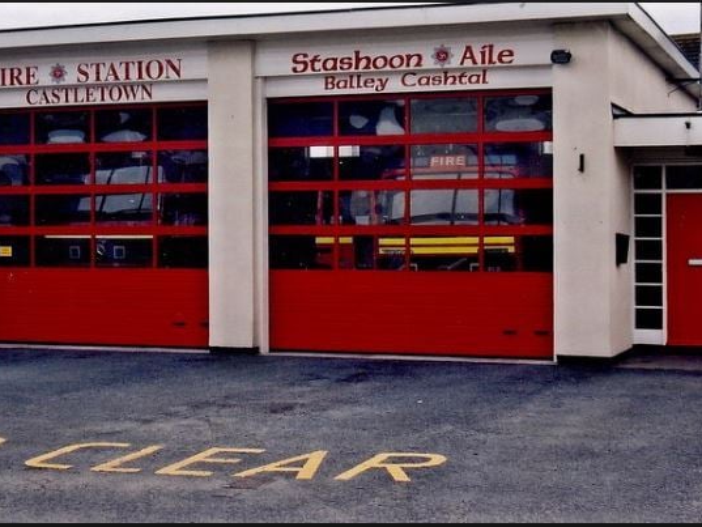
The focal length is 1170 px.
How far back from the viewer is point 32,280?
16097mm

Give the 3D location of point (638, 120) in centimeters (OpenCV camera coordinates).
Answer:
(344, -171, 1399)

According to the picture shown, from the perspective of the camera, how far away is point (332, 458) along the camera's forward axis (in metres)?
8.12

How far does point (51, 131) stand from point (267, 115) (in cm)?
315

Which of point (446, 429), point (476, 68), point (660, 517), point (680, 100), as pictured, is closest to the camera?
point (660, 517)

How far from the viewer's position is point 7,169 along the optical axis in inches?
640

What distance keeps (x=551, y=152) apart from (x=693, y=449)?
20.4ft

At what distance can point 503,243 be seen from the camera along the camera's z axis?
46.9 ft

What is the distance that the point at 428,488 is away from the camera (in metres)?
7.12

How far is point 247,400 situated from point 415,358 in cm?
384

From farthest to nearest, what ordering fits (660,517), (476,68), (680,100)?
1. (680,100)
2. (476,68)
3. (660,517)

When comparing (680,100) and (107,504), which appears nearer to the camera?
(107,504)

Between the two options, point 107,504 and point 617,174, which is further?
point 617,174

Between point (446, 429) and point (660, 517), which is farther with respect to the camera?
point (446, 429)

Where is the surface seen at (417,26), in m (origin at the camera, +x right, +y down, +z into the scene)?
(0.81, -2.87, 14.16)

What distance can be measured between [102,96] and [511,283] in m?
5.97

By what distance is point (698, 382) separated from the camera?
40.0 feet

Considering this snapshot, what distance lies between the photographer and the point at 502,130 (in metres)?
14.3

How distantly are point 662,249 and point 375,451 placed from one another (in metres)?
8.17

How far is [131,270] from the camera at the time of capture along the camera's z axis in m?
15.6

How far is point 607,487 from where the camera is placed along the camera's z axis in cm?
717

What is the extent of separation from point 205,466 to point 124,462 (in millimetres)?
585

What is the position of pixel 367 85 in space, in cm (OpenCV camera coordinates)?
(21, -223, 1463)
